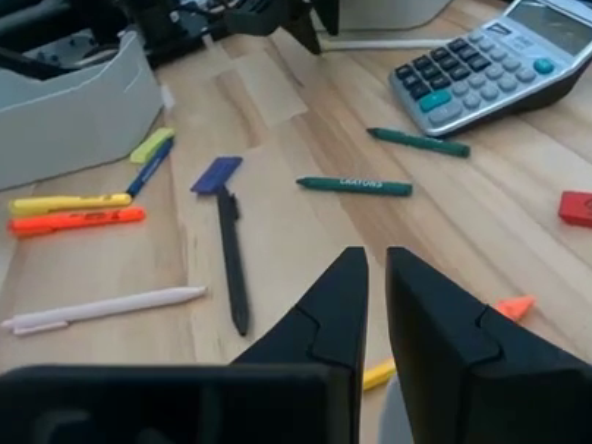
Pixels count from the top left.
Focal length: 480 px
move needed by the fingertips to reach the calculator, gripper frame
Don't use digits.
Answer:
right one hundred fifteen millimetres, then up eleven millimetres, then forward two hundred seventy-one millimetres
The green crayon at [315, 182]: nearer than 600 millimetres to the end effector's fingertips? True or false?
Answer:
true
